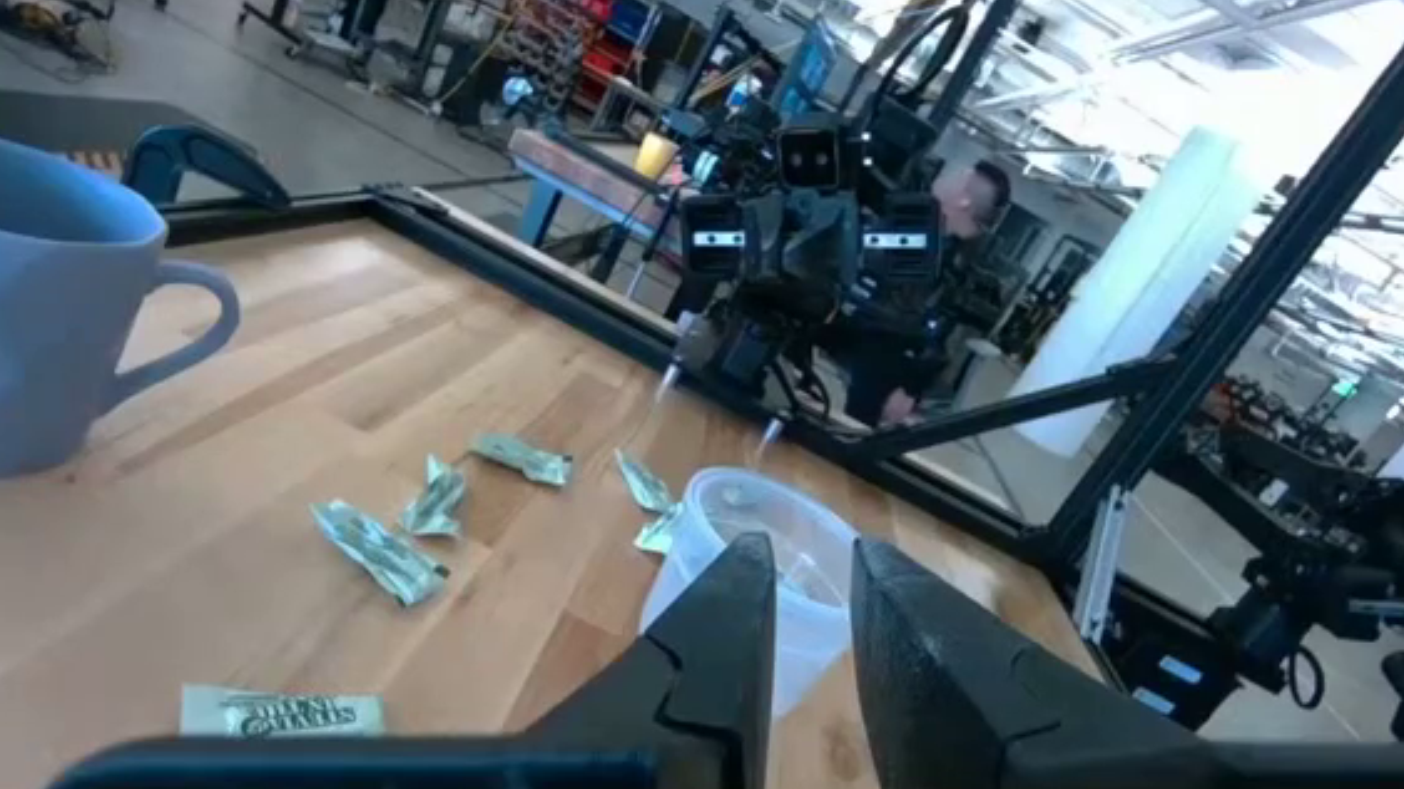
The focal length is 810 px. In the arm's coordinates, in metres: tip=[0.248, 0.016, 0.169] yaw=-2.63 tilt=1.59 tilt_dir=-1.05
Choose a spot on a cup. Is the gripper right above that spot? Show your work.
Cup: pixel (63, 275)
Going straight down, the gripper lands: below the image
Offset right in the image ≈ -0.220 m
Offset up in the image ≈ 0.168 m
Image right, in the arm's axes = (cos(yaw), sin(yaw)) = (cos(-2.63), sin(-2.63)) = (-0.872, -0.490)
Image up, in the arm's axes = (-sin(yaw), cos(yaw)) = (0.490, -0.872)
Move = offset right × image right + offset up × image up = -0.220 × (-0.872, -0.490) + 0.168 × (0.490, -0.872) = (0.274, -0.039) m
Target = tip + move = (0.248, 0.016) + (0.274, -0.039) = (0.522, -0.023) m
Distance to move = √(0.274² + (-0.039)²) = 0.277 m
Lined up (within 0.02 m)? 0.277 ≥ 0.02, so no
